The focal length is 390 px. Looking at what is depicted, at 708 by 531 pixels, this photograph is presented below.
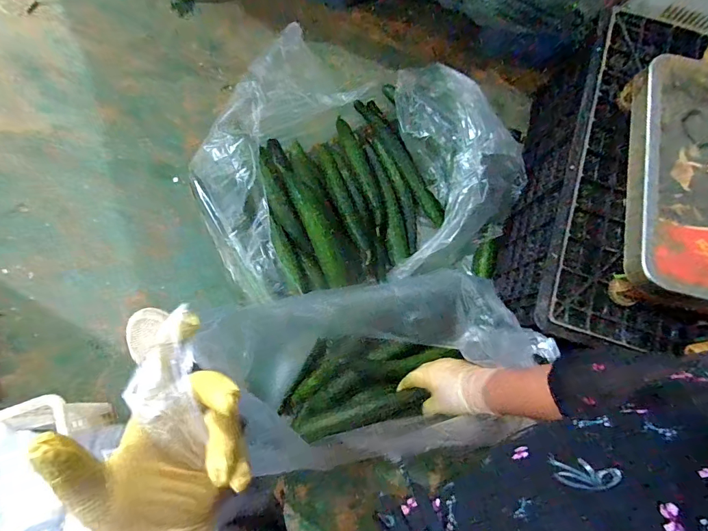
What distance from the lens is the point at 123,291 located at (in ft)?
2.458

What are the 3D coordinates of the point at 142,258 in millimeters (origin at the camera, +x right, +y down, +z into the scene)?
(-425, -14, 772)

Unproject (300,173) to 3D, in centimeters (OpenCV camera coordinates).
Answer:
(-9.8, -16.8, 70.1)

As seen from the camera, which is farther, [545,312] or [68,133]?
[68,133]

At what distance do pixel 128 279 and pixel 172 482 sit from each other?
1.965 ft

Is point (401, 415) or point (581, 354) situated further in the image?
point (401, 415)

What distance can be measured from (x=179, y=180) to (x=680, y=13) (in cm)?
104.3

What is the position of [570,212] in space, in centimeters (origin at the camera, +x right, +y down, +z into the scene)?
(32.3, -7.9, 57.4)

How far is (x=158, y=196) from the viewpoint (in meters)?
0.793

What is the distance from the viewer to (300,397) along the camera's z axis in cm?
65.0

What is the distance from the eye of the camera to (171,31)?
0.879 meters

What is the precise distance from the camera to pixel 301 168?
28.19 inches

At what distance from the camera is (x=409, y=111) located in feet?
2.323

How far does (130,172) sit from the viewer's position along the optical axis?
2.629 feet

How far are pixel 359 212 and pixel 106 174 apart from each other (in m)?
0.531

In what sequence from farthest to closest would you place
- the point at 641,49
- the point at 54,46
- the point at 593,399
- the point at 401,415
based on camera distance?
the point at 54,46, the point at 641,49, the point at 401,415, the point at 593,399

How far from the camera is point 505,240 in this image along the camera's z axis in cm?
75.1

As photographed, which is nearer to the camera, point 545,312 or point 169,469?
point 169,469

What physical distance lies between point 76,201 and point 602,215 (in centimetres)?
95.5

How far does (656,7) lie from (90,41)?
46.62 inches

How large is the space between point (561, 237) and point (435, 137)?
0.916 feet

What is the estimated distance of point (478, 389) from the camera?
0.486 meters

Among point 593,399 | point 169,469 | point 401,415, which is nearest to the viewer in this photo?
point 169,469
